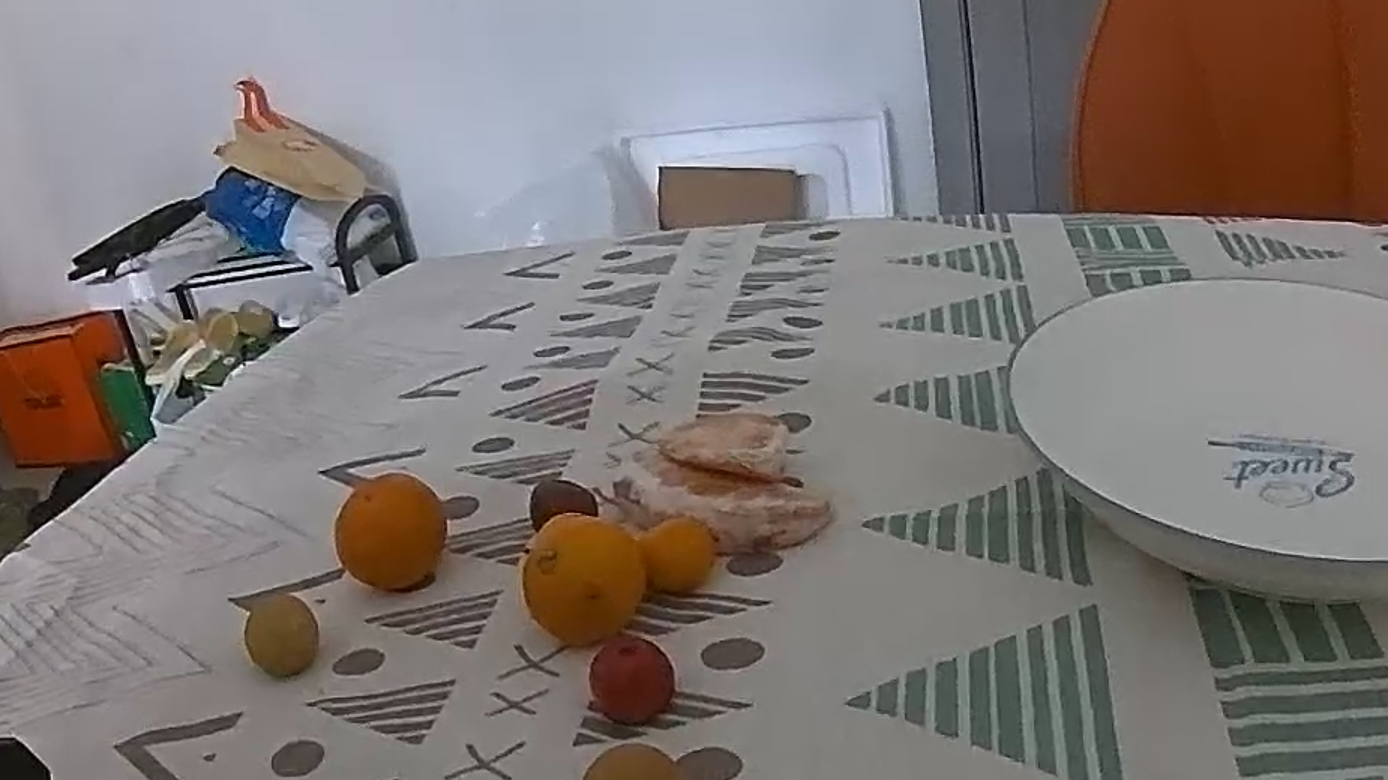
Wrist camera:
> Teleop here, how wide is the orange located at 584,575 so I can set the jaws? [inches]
roughly 1.5 in
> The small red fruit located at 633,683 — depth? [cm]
roughly 30.6 cm
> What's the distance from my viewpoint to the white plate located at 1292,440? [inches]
roughly 14.6 in
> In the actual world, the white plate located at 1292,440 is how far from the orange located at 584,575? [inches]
roughly 10.2 in
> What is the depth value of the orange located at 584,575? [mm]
roughly 331 mm
